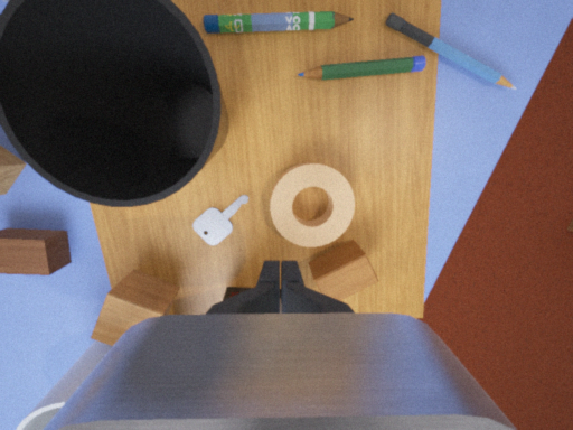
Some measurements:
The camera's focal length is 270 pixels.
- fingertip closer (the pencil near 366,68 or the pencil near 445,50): the pencil near 366,68
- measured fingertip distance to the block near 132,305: 4.8 inches
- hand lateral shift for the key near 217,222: left by 2.0 inches
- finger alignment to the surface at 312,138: right by 1.0 inches, up by 3.0 inches
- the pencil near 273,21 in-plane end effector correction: left by 0.2 inches, up by 6.0 inches
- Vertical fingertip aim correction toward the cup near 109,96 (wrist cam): up
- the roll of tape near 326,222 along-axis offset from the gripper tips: 2.8 inches
